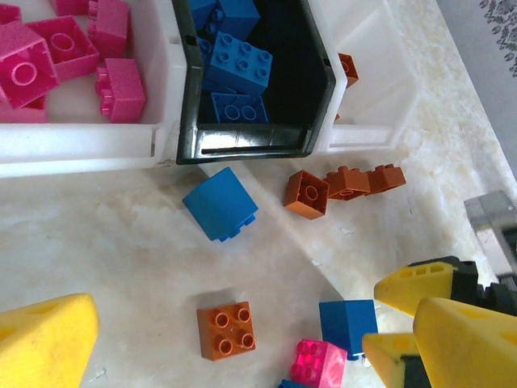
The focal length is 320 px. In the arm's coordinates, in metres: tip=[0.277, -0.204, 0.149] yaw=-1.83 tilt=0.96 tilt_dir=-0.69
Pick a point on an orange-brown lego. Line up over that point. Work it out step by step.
Orange-brown lego: at (227, 335)
Going straight down, the gripper lands at: (146, 318)
Gap right in the picture ≈ 0.048 m
Gap up in the picture ≈ -0.010 m
Picture right, in the arm's axes = (cos(yaw), sin(yaw)) = (cos(-1.83), sin(-1.83)) = (-0.256, -0.967)
Picture up, in the arm's axes = (-sin(yaw), cos(yaw)) = (0.967, -0.256)
Move = gap right * picture right + gap up * picture up = 0.048 * (-0.256, -0.967) + (-0.010) * (0.967, -0.256) = (-0.022, -0.044) m
Goal = tip + move = (0.277, -0.204) + (-0.022, -0.044) = (0.255, -0.248) m
Length of the move = sqrt((-0.022)^2 + (-0.044)^2) = 0.049 m
Already lined up (within 0.02 m)? 0.049 >= 0.02, so no
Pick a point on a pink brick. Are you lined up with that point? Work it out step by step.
Pink brick: at (74, 52)
Going straight down, the gripper lands at: (146, 318)
Gap right in the picture ≈ -0.074 m
Gap up in the picture ≈ 0.162 m
Picture right, in the arm's axes = (cos(yaw), sin(yaw)) = (cos(-1.83), sin(-1.83)) = (-0.256, -0.967)
Picture up, in the arm's axes = (-sin(yaw), cos(yaw)) = (0.967, -0.256)
Move = gap right * picture right + gap up * picture up = -0.074 * (-0.256, -0.967) + 0.162 * (0.967, -0.256) = (0.176, 0.030) m
Goal = tip + move = (0.277, -0.204) + (0.176, 0.030) = (0.453, -0.174) m
Length of the move = sqrt(0.176^2 + 0.030^2) = 0.179 m
Lined up (within 0.02 m)? 0.179 >= 0.02, so no
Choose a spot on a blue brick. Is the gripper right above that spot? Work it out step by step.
Blue brick: at (220, 204)
Going straight down, the gripper lands at: (146, 318)
Gap right in the picture ≈ 0.032 m
Gap up in the picture ≈ 0.074 m
Picture right, in the arm's axes = (cos(yaw), sin(yaw)) = (cos(-1.83), sin(-1.83)) = (-0.256, -0.967)
Picture up, in the arm's axes = (-sin(yaw), cos(yaw)) = (0.967, -0.256)
Move = gap right * picture right + gap up * picture up = 0.032 * (-0.256, -0.967) + 0.074 * (0.967, -0.256) = (0.063, -0.050) m
Goal = tip + move = (0.277, -0.204) + (0.063, -0.050) = (0.340, -0.254) m
Length of the move = sqrt(0.063^2 + (-0.050)^2) = 0.080 m
Lined up (within 0.02 m)? 0.080 >= 0.02, so no
